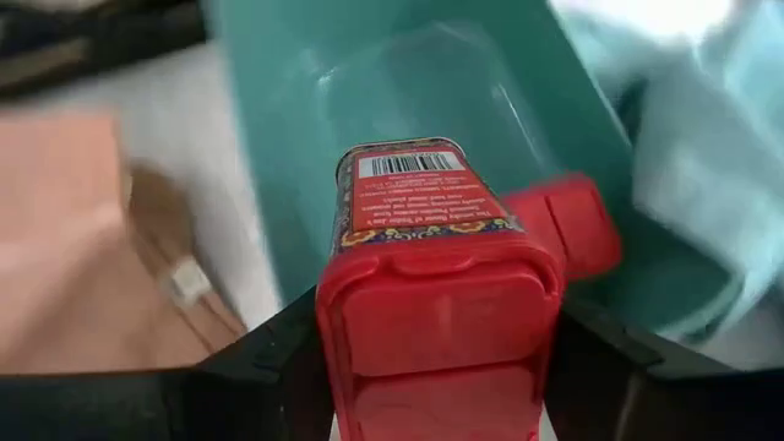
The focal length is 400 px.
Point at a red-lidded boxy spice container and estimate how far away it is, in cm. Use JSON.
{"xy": [442, 286], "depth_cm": 6.8}
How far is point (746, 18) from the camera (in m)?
0.21
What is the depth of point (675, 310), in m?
0.15
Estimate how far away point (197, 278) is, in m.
0.27
